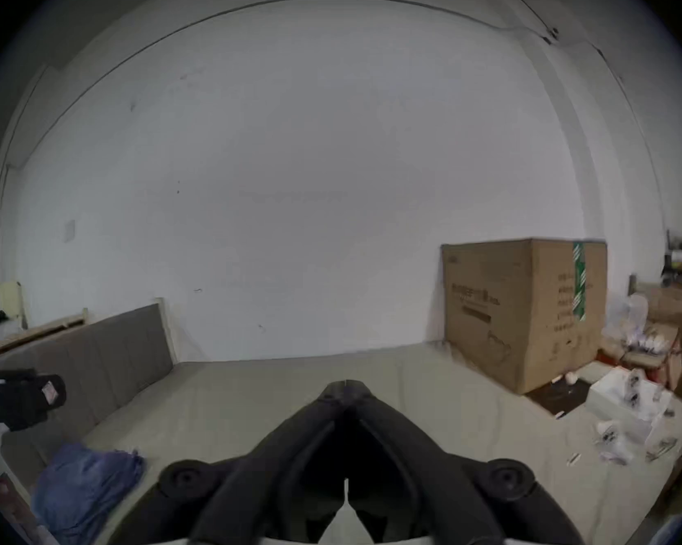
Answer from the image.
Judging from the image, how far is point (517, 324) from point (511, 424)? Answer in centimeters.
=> Around 30 cm
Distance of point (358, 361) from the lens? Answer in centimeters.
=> Around 97 cm
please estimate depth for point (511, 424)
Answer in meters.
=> Around 0.41 m
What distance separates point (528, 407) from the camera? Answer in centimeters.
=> Around 45 cm
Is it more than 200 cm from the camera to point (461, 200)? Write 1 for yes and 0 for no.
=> 0
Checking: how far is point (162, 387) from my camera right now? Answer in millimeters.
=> Around 746 mm
